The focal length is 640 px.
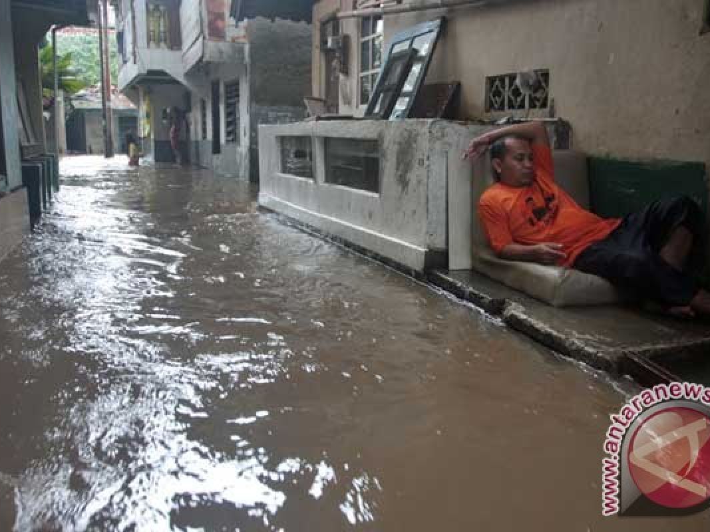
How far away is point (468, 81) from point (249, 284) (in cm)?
305

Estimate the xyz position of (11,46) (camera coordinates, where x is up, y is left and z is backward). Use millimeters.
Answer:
(2264, 3545, -6673)

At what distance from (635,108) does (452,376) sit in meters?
2.45

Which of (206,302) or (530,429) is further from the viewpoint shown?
(206,302)

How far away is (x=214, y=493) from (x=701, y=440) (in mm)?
1796

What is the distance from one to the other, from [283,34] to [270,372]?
41.5 ft

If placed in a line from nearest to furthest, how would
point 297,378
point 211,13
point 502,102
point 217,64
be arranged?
point 297,378
point 502,102
point 211,13
point 217,64

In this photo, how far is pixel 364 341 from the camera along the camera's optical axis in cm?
367

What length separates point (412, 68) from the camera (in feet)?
22.5

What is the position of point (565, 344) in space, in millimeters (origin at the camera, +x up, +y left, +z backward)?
(-416, -1109, -3398)

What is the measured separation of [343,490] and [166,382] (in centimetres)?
123

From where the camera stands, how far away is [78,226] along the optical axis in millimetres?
7852

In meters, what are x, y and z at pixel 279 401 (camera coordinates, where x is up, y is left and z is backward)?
(-0.60, 0.33, -2.84)

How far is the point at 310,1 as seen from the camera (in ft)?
36.1

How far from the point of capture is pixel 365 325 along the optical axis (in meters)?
3.97

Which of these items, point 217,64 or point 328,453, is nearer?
point 328,453

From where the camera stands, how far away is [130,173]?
60.5 ft

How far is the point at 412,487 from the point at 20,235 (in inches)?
233

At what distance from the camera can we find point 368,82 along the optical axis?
29.2 feet

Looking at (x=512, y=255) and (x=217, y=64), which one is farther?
(x=217, y=64)

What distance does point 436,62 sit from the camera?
270 inches

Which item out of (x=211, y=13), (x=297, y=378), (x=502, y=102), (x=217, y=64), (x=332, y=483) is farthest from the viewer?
(x=217, y=64)

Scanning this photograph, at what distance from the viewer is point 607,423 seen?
8.75ft
